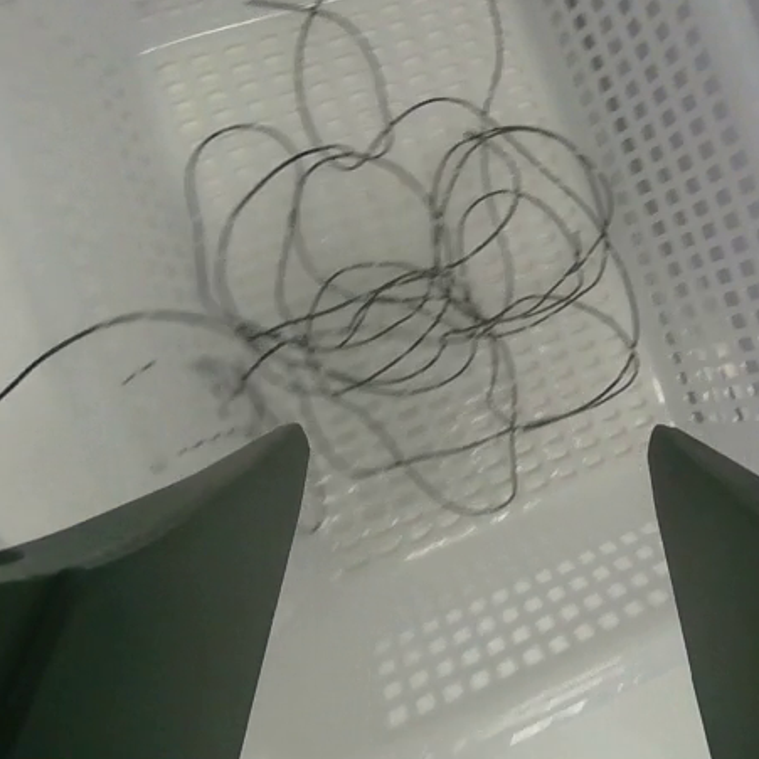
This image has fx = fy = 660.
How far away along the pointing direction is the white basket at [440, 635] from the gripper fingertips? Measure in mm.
~9 mm
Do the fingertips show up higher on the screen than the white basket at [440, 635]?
Yes
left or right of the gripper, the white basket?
Left
